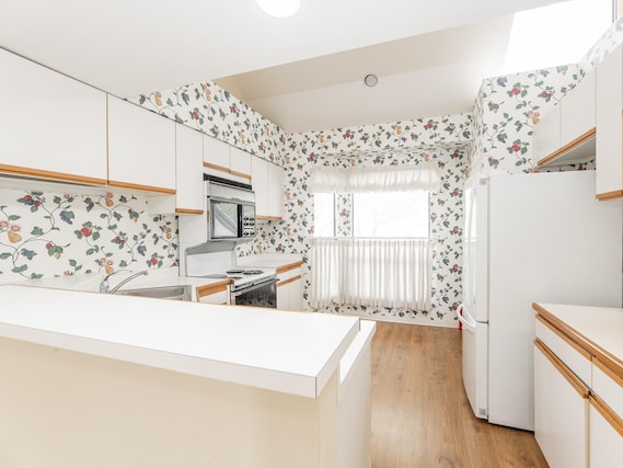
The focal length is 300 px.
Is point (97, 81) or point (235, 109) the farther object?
point (235, 109)

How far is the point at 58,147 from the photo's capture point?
1596mm

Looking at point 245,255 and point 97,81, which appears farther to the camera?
point 245,255

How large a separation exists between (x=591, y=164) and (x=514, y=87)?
0.85m

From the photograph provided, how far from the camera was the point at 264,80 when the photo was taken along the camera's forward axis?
344 centimetres

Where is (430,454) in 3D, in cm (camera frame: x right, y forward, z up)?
(67, 162, -123)

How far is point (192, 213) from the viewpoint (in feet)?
8.22

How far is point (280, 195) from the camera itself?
408cm

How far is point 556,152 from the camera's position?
1.84 meters

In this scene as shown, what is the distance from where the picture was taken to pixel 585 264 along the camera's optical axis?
1.62 metres

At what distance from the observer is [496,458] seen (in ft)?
5.14

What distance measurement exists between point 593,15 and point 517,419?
2.96 metres

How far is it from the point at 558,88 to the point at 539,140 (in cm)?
51

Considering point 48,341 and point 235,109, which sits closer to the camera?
point 48,341

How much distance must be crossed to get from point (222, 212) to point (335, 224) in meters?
1.89

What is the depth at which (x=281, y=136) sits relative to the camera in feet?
13.3

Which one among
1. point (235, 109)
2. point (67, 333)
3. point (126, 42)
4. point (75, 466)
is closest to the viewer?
point (67, 333)

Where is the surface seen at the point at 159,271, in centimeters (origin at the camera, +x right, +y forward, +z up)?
(-125, 251, -31)

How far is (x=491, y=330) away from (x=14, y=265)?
2776mm

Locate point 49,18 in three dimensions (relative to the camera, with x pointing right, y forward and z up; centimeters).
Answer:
(-102, 120, 84)

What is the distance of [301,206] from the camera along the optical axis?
13.6ft

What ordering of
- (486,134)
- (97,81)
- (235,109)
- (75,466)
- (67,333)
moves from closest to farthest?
(67,333) < (75,466) < (97,81) < (486,134) < (235,109)

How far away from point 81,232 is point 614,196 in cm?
297
